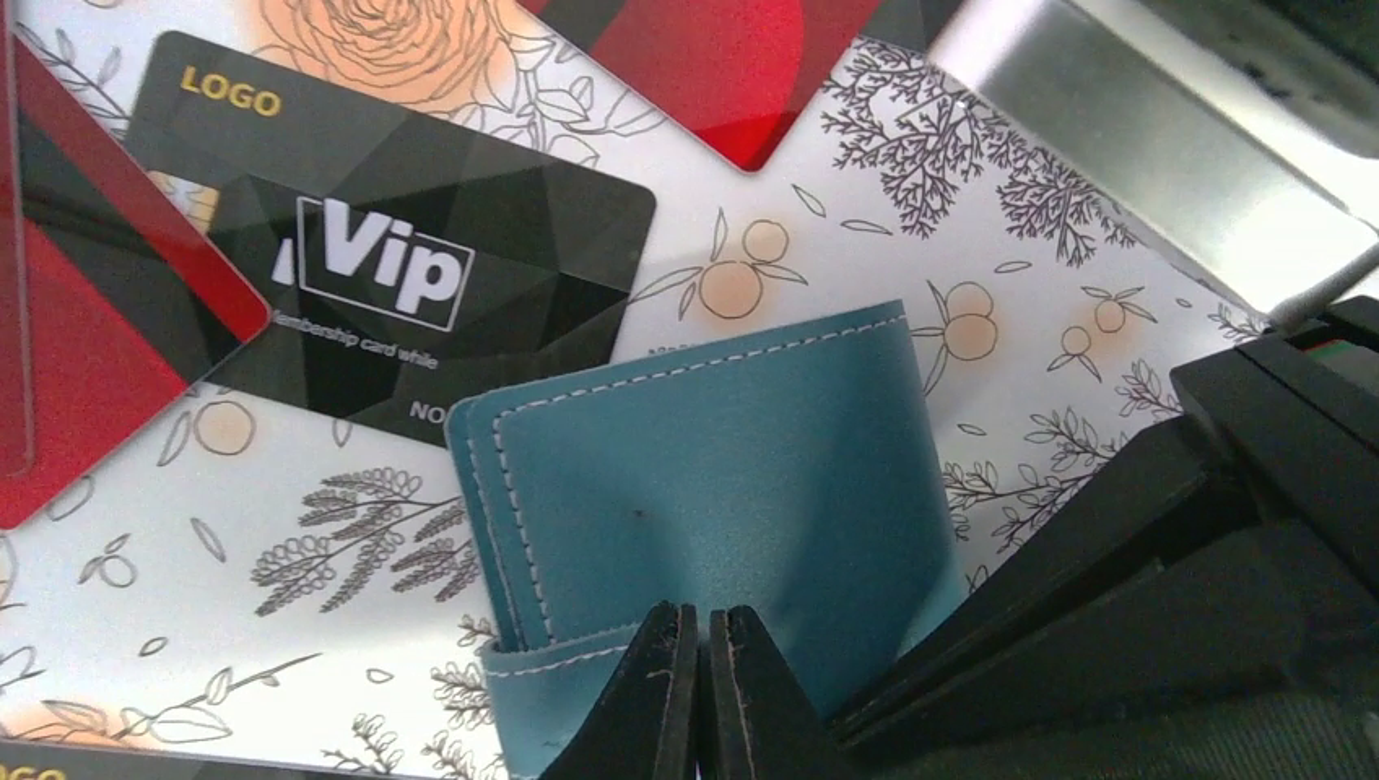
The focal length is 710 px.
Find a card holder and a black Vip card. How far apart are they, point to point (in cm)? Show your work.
Card holder: at (706, 475), depth ≈ 10.9 cm
Black Vip card: at (433, 247), depth ≈ 12.0 cm
Difference across the image ≈ 6.0 cm
Depth difference = 12.0 - 10.9 = 1.1 cm
Straight-line distance = sqrt(difference across the image^2 + depth difference^2) = sqrt(6.0^2 + 1.1^2) = 6.1 cm
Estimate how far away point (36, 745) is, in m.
0.112
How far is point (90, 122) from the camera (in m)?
0.112
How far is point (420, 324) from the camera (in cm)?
12.0
